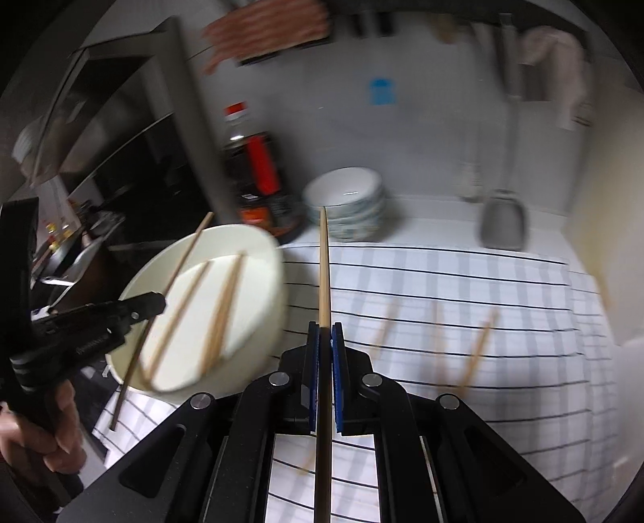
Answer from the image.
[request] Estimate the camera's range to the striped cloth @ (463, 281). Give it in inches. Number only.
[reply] 11.9
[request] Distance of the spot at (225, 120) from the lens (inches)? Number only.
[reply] 15.3
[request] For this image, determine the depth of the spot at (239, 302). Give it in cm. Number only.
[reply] 33.1
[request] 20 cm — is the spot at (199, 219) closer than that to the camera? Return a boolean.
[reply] False
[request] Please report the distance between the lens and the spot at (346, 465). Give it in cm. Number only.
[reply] 18.5
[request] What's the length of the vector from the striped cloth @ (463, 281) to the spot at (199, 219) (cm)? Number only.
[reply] 51.1
